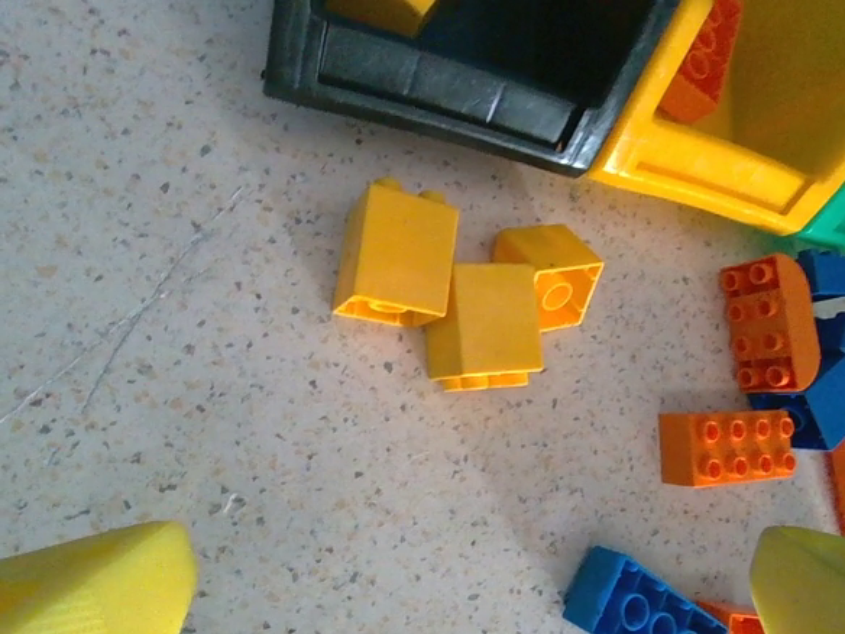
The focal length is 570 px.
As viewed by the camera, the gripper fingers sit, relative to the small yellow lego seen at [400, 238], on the right.
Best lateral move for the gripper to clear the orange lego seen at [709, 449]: left.
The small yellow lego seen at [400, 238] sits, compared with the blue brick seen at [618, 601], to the left in the photo.
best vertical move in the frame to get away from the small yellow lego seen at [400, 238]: down
